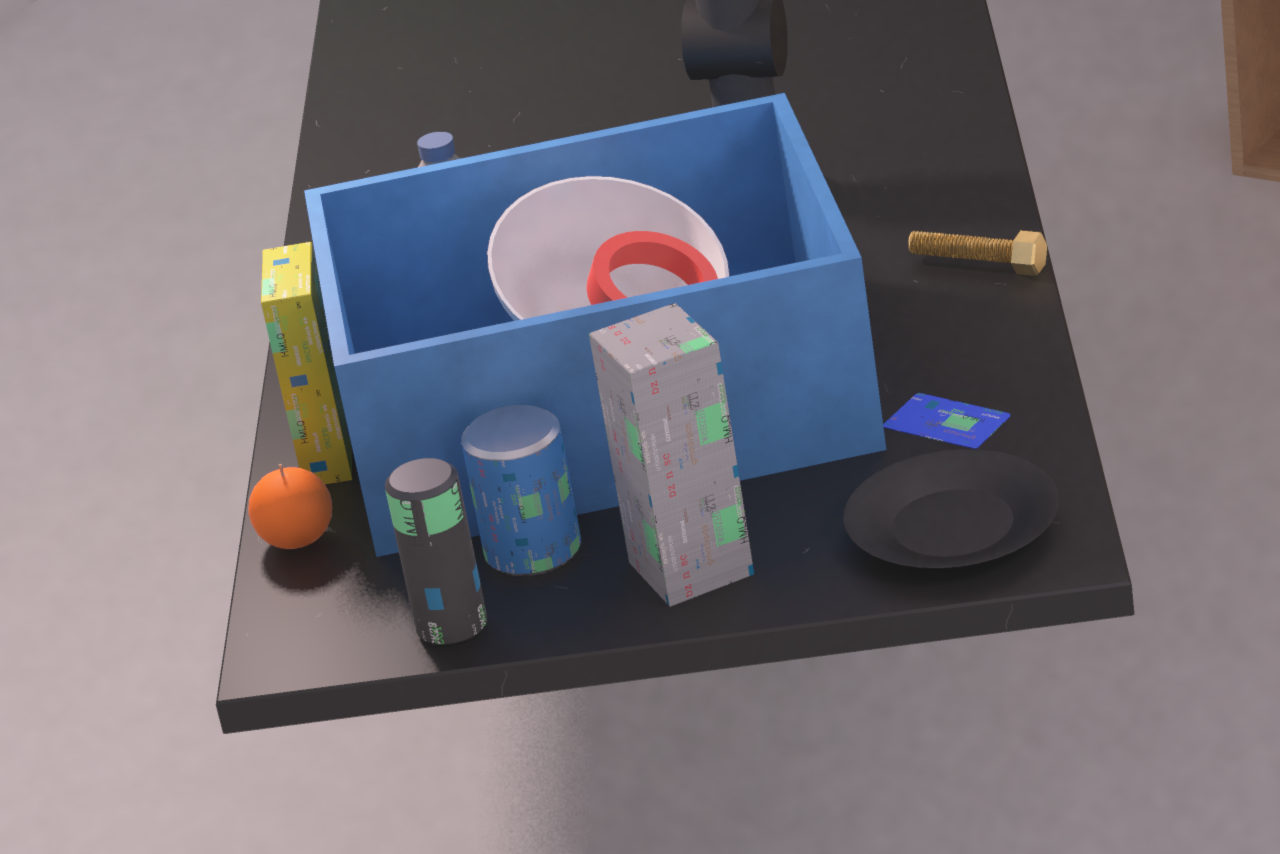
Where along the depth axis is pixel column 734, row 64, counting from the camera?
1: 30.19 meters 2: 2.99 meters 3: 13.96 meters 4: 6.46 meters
2: 2.99 meters
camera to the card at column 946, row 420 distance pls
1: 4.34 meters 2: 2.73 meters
2: 2.73 meters
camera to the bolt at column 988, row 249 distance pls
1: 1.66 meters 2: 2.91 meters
2: 2.91 meters
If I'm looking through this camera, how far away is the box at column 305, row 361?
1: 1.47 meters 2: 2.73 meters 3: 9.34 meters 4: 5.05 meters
2: 2.73 meters
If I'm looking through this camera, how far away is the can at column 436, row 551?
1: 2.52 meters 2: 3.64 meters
1: 2.52 meters
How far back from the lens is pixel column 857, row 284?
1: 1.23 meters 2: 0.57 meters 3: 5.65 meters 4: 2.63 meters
4: 2.63 meters
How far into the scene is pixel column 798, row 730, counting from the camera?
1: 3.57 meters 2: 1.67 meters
1: 3.57 meters
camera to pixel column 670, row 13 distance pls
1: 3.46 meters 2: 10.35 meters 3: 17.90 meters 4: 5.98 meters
1: 3.46 meters
